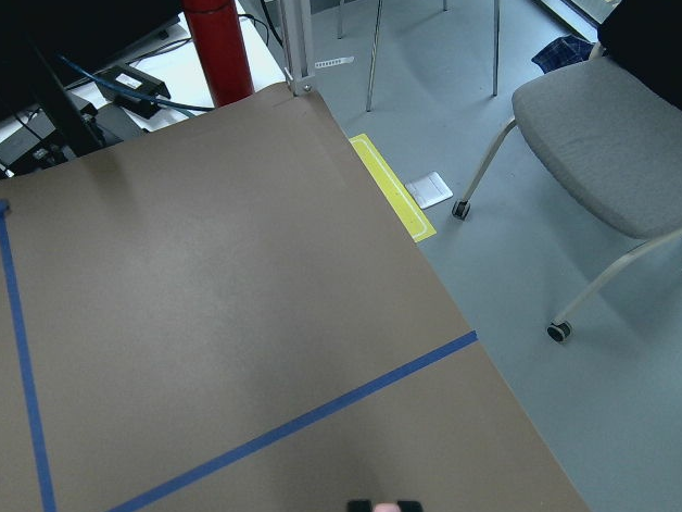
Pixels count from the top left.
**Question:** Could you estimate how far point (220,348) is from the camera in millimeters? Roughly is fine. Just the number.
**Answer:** 486

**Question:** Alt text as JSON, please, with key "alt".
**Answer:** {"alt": "A brown work surface marked with blue lines, beside a chair on a grey floor"}

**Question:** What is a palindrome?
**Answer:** A palindrome is a word or phrase that reads the same forwards and backwards, such as "level".

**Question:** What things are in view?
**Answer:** Brown tabletop, blue tape, grey chair, red cylinder, cables, yellow floor strip

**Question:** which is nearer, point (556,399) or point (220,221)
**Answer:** point (220,221)

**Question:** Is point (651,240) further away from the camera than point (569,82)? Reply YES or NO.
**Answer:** NO

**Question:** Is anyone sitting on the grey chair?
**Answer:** No, nobody is.

